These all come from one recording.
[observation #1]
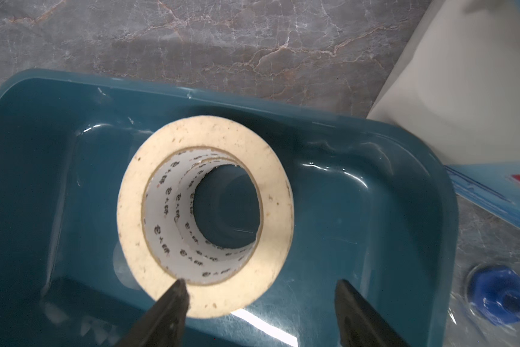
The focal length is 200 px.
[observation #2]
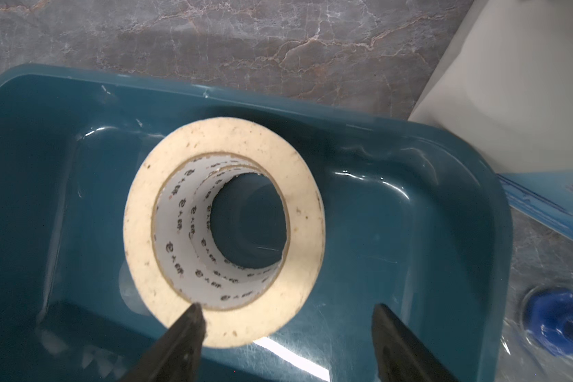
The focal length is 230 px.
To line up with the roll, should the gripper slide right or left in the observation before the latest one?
left
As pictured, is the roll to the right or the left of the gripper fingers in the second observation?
left
